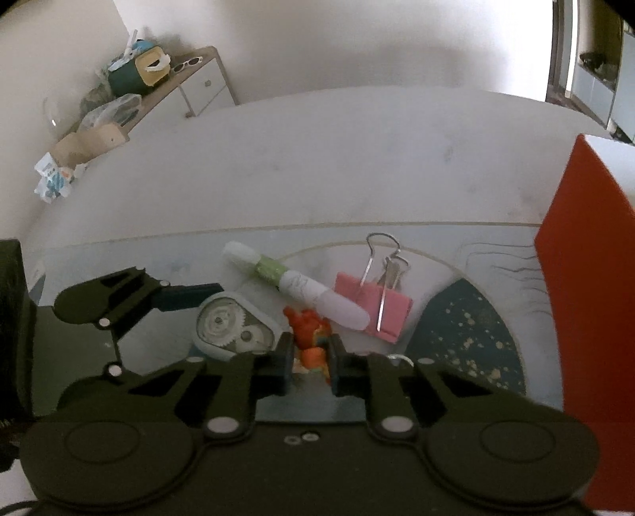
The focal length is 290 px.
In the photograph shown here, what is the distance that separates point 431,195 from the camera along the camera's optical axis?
0.248 meters

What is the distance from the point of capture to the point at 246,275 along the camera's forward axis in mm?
226

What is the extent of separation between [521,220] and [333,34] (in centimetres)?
95.2

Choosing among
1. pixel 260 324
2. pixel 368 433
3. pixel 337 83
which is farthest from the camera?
pixel 337 83

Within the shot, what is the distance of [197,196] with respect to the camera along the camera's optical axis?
1.079 feet

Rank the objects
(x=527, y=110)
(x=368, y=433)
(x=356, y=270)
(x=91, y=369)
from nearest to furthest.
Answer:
(x=368, y=433)
(x=91, y=369)
(x=356, y=270)
(x=527, y=110)

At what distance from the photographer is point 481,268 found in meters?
0.198

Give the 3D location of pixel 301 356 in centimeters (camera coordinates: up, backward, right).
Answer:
(-3.8, -12.8, -0.4)

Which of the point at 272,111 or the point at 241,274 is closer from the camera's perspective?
the point at 241,274

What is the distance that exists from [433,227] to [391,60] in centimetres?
93.7

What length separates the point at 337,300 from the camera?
17.9 cm

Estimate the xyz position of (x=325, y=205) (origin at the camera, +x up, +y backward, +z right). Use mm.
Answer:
(60, -268, 13)

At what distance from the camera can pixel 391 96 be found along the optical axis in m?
0.367

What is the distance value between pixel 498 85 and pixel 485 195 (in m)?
0.989

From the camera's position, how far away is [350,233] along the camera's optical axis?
0.243m

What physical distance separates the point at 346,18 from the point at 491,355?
3.452ft

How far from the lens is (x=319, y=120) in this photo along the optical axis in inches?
14.31

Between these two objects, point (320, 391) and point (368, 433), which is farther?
point (320, 391)

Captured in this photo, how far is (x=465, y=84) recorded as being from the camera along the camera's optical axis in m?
0.820

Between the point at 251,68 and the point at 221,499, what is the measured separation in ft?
3.945

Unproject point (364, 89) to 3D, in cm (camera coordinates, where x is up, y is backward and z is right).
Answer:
(28.3, -39.3, 8.4)

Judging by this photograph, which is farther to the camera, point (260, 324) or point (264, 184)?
point (264, 184)

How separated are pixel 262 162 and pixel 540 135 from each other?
0.367 metres
